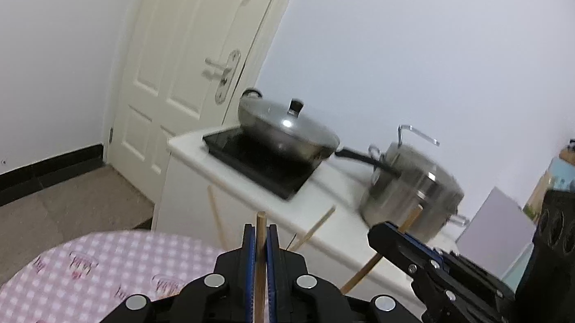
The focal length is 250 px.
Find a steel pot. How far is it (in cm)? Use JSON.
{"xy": [423, 183], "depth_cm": 53.2}
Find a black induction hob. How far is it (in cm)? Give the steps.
Location: (280, 174)
Edge pixels: (204, 136), (303, 183)
Span in the image = sqrt((303 - 204)^2 + (183 - 136)^2) = 110 px
True span: about 28.1 cm
Depth = focal length * true span / span in the image = 250 * 28.1 / 110 = 63.9 cm
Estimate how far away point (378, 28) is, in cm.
74.3
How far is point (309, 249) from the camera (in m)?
0.536
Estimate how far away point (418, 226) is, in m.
0.556
